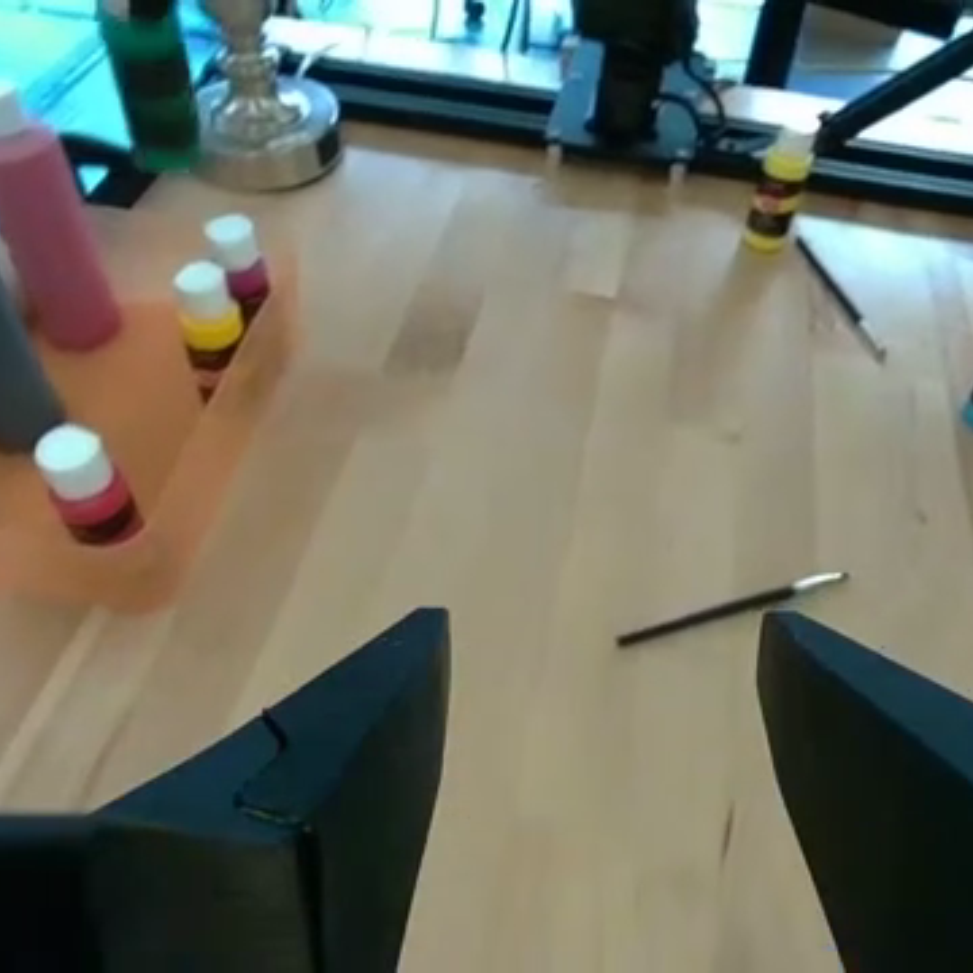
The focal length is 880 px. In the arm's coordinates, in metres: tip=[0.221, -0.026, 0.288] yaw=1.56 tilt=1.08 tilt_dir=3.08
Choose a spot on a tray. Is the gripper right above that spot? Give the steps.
Tray: at (239, 401)
Where the gripper would land: below the picture
Error right in the picture ≈ -0.148 m
Error up in the picture ≈ 0.311 m
Picture right, in the arm's axes = (cos(yaw), sin(yaw)) = (cos(1.56), sin(1.56)) = (0.011, 1.000)
Picture up, in the arm's axes = (-sin(yaw), cos(yaw)) = (-1.000, 0.011)
Move = error right × picture right + error up × picture up = -0.148 × (0.011, 1.000) + 0.311 × (-1.000, 0.011) = (-0.313, -0.145) m
Target = tip + move = (0.221, -0.026) + (-0.313, -0.145) = (-0.092, -0.171) m
Length of the move = √((-0.313)² + (-0.145)²) = 0.345 m
Lined up (within 0.02 m)? 0.345 ≥ 0.02, so no
